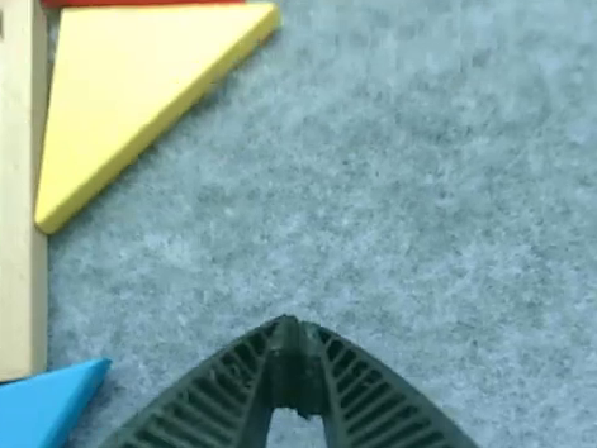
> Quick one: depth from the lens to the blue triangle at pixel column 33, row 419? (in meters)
0.15
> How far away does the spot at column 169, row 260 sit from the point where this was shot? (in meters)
0.17
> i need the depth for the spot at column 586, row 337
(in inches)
6
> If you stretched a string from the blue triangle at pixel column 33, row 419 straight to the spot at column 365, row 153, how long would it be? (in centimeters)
11
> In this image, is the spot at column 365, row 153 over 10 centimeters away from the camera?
Yes.
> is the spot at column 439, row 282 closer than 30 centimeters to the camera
Yes.
